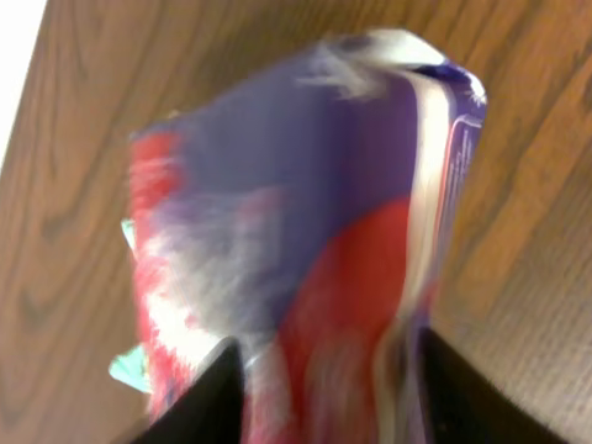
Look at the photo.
What is the distance between the camera and the spot at pixel 559,52 (m)? Leave out the unit.

0.158

the depth at the spot at pixel 530,375 (m)? Leave out the unit.

0.170

How far is the spot at pixel 530,375 located from the spot at pixel 26,395 (m)? Leave out the unit.

0.371

If you measured straight from the spot at pixel 94,33 to the spot at pixel 115,402 with a ruler, what would you get (m)? Leave out the unit.

0.258

Does the spot at pixel 115,402 lie farther from the camera than the spot at pixel 26,395?

no

What distance separates the spot at pixel 47,30 from the camera (m)? Leave out the unit.

0.302

Tell me the distance from the viewpoint to the spot at pixel 94,33. I need it in m. Leave out the unit.

0.281

How long would a straight line from the spot at pixel 47,30 to the spot at pixel 491,178 be (m)? Leave out the unit.

0.321

